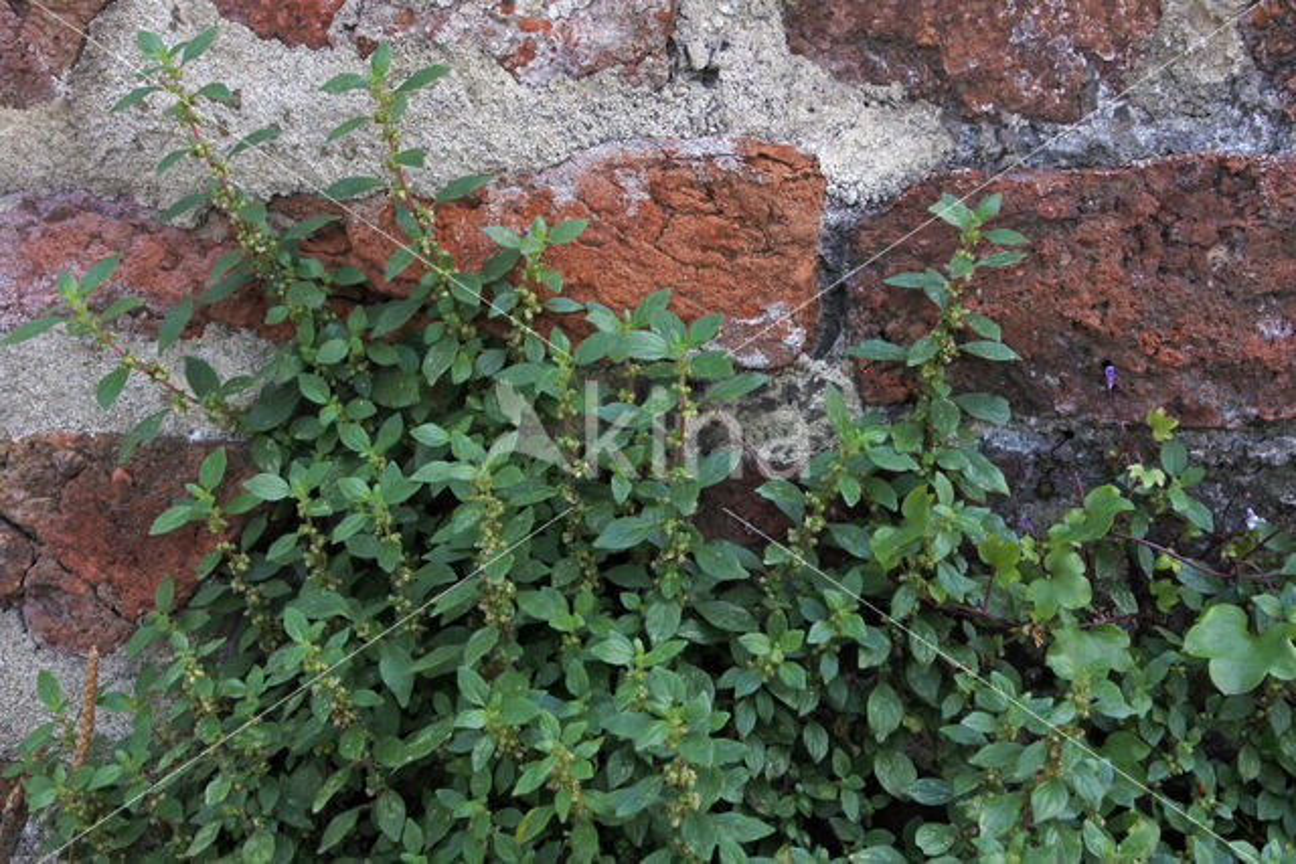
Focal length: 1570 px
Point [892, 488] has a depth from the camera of 639 mm.
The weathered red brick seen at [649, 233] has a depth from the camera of 648 mm.
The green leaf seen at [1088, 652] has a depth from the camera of 616 mm.
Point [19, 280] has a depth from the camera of 650 mm.
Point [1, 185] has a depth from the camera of 653 mm.
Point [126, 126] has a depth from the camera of 656 mm.
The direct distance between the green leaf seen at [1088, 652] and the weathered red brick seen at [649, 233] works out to 243 mm.
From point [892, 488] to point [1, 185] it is 389 mm.
